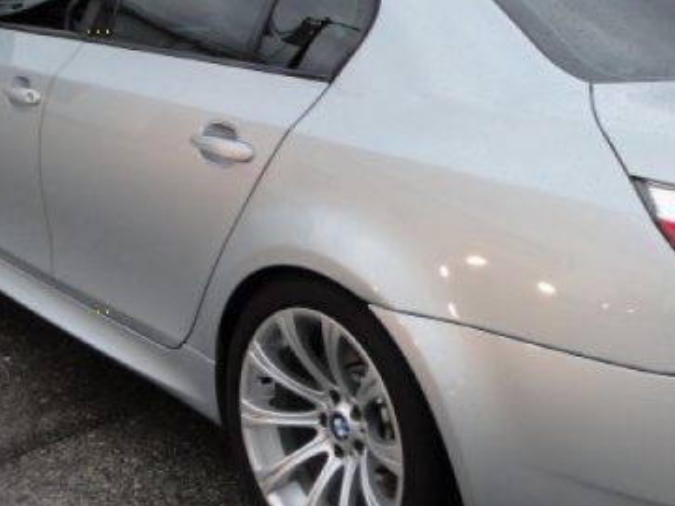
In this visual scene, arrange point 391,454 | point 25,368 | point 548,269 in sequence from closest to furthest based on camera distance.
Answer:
1. point 548,269
2. point 391,454
3. point 25,368

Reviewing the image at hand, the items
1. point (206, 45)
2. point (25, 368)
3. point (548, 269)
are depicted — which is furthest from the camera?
point (25, 368)

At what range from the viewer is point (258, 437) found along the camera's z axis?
106 inches

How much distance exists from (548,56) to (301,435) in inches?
42.2

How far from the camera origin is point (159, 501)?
2.95m

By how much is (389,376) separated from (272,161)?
1.89 ft

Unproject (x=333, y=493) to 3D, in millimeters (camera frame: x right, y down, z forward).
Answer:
(-5, 548, 2571)

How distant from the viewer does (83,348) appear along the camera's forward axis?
389cm

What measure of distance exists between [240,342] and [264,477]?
324 mm

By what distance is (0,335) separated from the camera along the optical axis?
3994 mm

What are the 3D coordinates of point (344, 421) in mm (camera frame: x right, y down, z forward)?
(19, 371, 2488)

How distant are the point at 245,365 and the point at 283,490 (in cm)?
31

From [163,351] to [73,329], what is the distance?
44 centimetres

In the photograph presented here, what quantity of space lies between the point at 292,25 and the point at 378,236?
690 mm

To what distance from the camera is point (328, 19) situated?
258 centimetres

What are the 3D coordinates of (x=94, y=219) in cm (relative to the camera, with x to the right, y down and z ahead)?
(-65, -9, 309)

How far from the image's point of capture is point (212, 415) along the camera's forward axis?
9.34 feet

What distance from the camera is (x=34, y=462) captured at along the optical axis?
314cm

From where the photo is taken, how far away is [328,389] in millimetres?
2504

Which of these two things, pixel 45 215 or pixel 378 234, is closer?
pixel 378 234

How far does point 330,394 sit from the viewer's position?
2.50 meters

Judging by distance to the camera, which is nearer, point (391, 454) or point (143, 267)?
point (391, 454)
